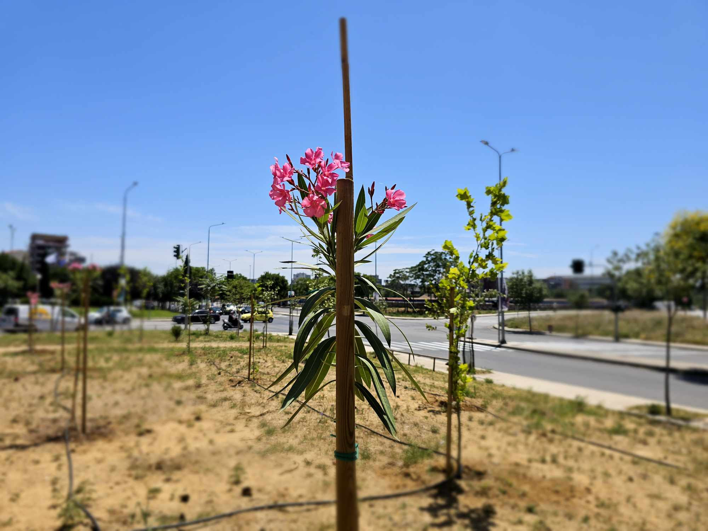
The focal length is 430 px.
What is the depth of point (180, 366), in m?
4.69
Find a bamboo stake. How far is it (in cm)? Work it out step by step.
Position in the image: (449, 385)
Edges: (448, 475), (452, 287)
Size in the image = √((452 - 448)² + (475 - 287)²) = 188 px
Actual size ≈ 190.0 cm
Depth = focal length · actual size / size in the image = 430 · 190.0 / 188 = 434.6 cm
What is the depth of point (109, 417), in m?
4.18
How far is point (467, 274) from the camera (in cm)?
426.9
